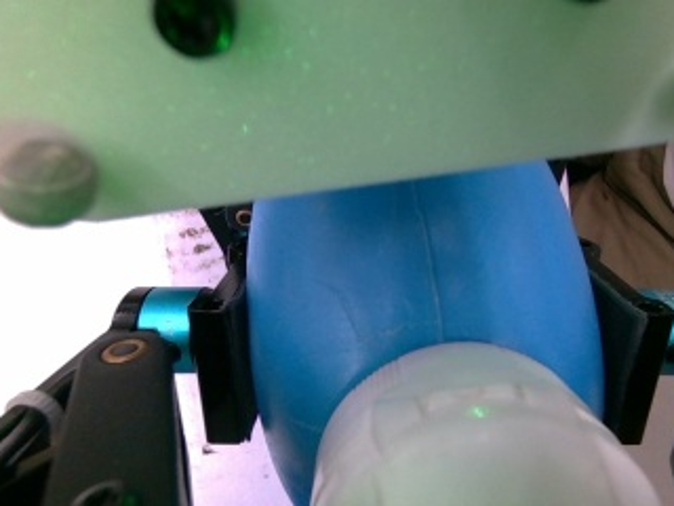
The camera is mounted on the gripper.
- Which sits in front relative to the camera, the pale whitish cap seen at (481,433) or point (620,344)?
- The pale whitish cap seen at (481,433)
- How far away from the viewer does point (443,342) sit?
- Roughly 68 millimetres
- Between point (432,308) and point (232,125), what's closest to the camera?
- Point (232,125)
- So how far away from us is point (592,365) in this picture?
- Roughly 77 millimetres
- Distance from the pale whitish cap seen at (481,433) to point (232,125)?
- Roughly 42 millimetres
